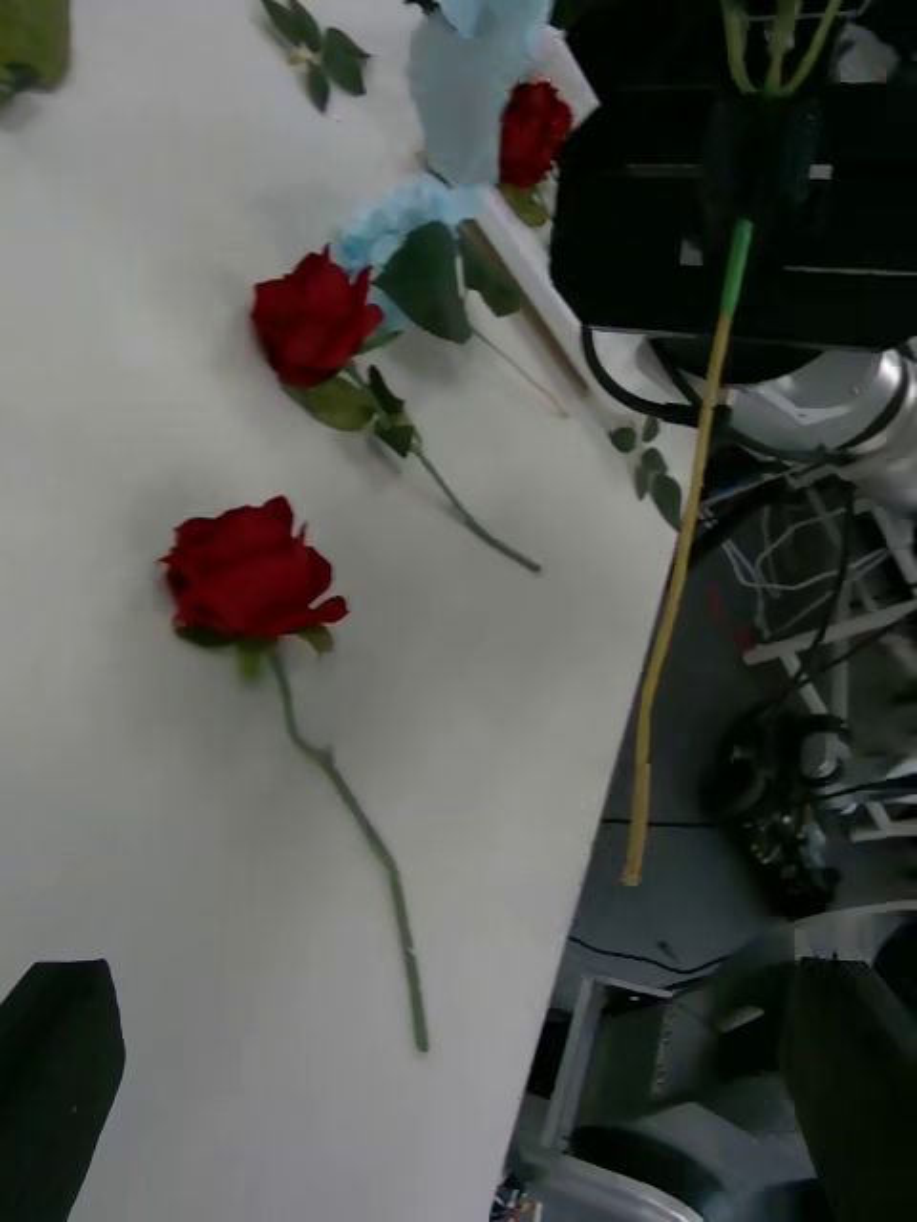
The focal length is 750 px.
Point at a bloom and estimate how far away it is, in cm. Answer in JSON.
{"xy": [310, 325], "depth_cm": 44.9}
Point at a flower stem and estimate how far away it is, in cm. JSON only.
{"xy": [325, 760], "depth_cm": 40.7}
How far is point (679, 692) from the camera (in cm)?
245.4
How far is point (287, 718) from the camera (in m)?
0.399
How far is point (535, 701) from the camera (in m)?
0.571
